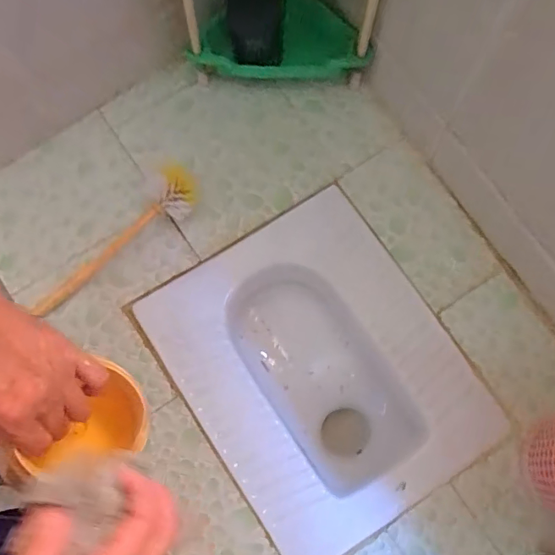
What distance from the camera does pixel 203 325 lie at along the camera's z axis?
32.03 inches

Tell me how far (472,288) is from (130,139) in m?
0.672

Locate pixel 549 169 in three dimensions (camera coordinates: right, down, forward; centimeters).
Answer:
(42.2, -15.6, 79.6)

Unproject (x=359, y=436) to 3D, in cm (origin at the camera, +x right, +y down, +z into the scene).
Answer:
(15.7, 30.6, 88.3)

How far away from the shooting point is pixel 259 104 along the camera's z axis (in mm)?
1014

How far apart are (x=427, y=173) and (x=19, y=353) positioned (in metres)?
0.801

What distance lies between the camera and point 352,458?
87.6cm

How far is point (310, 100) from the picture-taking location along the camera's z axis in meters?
1.013

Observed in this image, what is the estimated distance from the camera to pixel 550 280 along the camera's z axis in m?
0.824

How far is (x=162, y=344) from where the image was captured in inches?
31.45

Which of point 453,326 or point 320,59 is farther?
point 320,59

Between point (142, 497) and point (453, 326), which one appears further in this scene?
point (453, 326)

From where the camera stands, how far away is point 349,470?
0.869m

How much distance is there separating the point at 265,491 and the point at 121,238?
491 millimetres

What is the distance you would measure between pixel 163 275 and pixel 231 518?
415mm

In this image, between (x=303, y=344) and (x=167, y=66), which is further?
(x=167, y=66)

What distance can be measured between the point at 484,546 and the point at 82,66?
1.127 meters

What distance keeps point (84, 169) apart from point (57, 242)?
15.1cm

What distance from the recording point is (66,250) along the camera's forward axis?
2.820 ft

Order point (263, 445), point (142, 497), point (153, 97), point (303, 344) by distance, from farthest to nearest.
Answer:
point (153, 97) → point (303, 344) → point (263, 445) → point (142, 497)

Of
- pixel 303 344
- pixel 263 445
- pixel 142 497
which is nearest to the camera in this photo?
pixel 142 497

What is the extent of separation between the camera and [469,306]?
823 millimetres

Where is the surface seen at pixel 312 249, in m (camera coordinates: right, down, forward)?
(0.062, -0.039, 0.881)
